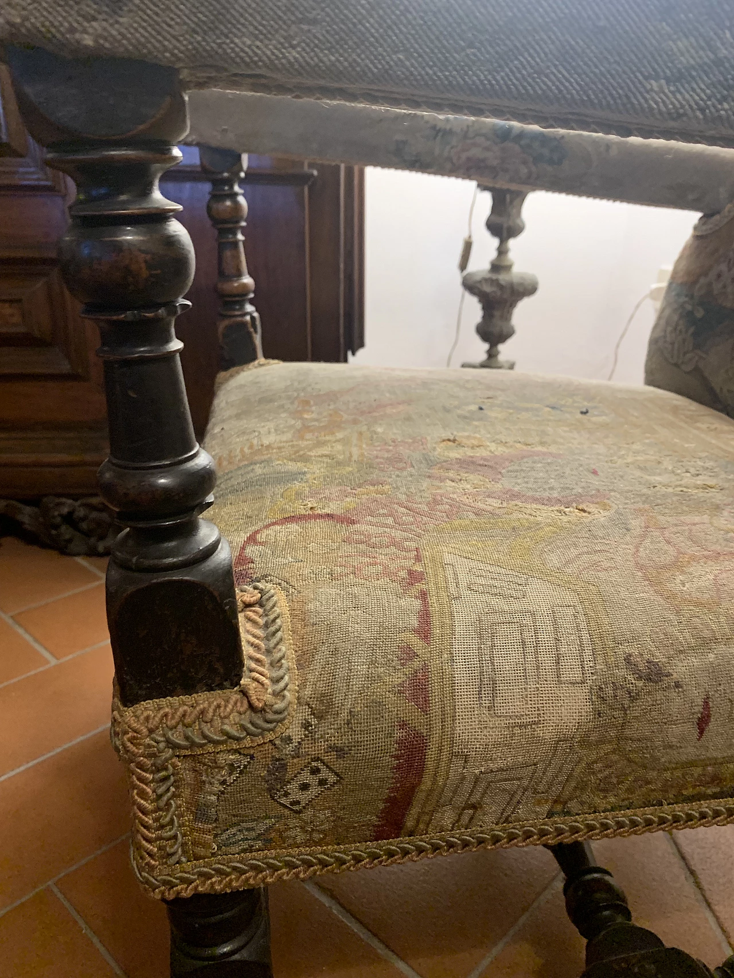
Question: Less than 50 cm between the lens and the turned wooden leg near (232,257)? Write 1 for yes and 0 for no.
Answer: 0

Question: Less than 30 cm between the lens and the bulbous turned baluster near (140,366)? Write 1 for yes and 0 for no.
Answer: 0

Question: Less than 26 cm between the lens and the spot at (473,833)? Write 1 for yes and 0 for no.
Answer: 0

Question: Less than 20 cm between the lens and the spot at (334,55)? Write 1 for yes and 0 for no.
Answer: 0

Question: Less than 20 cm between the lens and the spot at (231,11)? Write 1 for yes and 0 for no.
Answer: 0

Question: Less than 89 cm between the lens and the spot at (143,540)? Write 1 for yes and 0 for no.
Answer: 1

